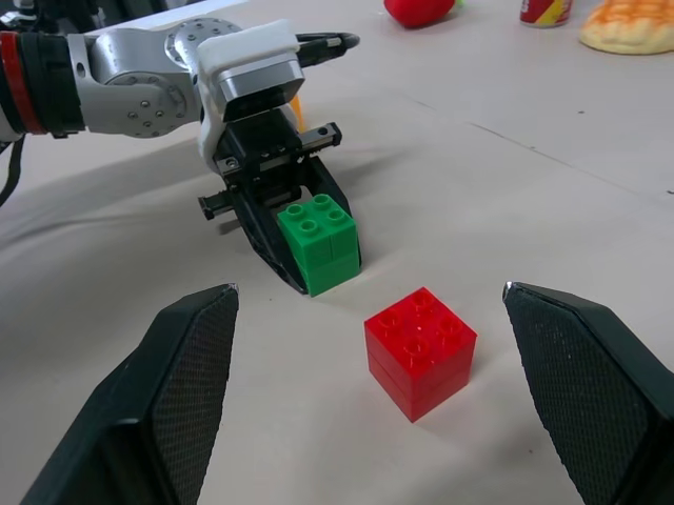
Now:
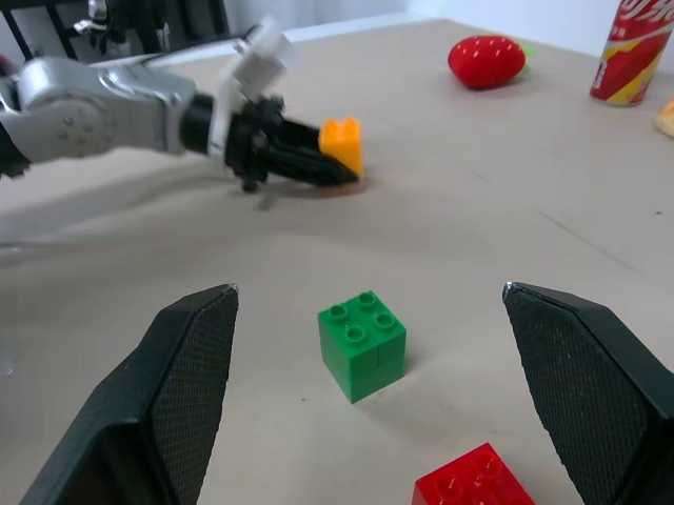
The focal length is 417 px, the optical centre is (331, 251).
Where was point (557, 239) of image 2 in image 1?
[493, 148]
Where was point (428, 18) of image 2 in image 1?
out of view
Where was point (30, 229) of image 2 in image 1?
out of view
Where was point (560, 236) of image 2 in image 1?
[496, 145]
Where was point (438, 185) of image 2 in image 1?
[383, 118]
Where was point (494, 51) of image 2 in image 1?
out of view
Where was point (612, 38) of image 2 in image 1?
out of view
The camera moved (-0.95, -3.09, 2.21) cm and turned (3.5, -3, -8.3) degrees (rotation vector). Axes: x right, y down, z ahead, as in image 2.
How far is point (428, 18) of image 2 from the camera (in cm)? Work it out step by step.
In image 1: out of view, so can't triangulate
Depth ≈ 84.8 cm
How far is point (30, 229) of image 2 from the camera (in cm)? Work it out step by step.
In image 1: out of view, so can't triangulate
Depth ≈ 32.7 cm
